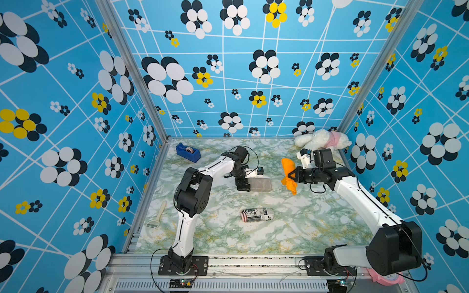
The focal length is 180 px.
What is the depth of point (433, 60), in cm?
64.4
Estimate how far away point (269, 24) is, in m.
0.768
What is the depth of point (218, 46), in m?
0.836
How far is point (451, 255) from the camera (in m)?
0.592
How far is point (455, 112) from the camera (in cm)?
57.8
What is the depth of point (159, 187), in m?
0.996
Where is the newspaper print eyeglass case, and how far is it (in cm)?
(251, 214), 86.1 cm
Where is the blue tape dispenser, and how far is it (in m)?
(193, 155), 1.061 m
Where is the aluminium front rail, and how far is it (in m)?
(123, 273), 0.745 m
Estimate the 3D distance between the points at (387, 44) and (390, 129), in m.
0.376
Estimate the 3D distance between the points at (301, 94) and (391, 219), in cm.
77.2
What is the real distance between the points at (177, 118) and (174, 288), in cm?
89.4
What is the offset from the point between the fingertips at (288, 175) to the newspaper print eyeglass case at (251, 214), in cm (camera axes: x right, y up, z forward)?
-17.2, -19.1, 2.1
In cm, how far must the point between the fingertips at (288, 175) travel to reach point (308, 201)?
22.5
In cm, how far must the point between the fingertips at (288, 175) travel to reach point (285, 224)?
24.2
